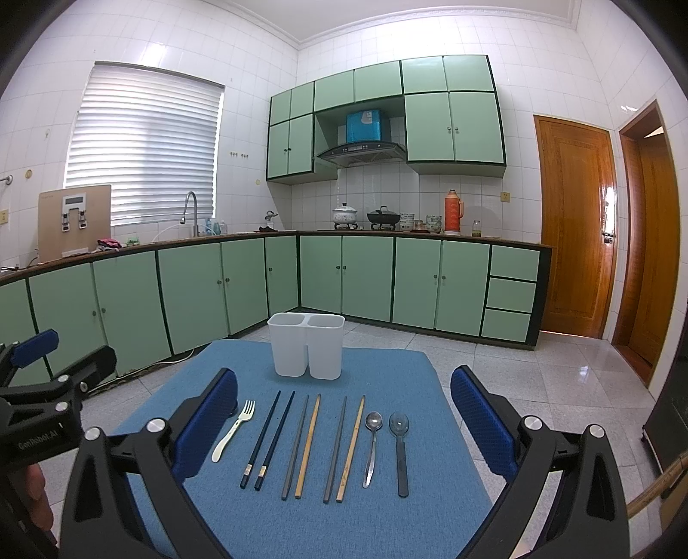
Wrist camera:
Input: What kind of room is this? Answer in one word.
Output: Kitchen
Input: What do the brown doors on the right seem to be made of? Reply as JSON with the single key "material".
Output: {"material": "wood"}
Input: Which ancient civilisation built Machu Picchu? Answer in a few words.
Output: The Inca
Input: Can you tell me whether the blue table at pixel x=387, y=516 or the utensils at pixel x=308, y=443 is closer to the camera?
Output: blue table
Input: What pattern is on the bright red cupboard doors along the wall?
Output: The cupboard doors are plain green, not red.
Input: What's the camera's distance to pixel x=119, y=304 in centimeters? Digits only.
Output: 108.0
